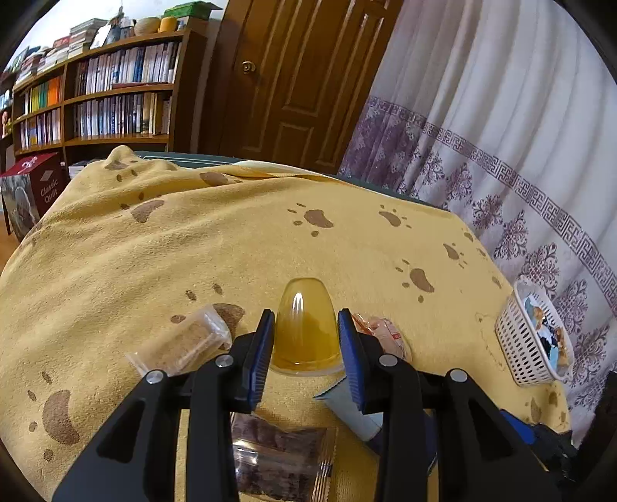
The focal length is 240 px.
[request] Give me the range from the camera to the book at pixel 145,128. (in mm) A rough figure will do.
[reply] 836
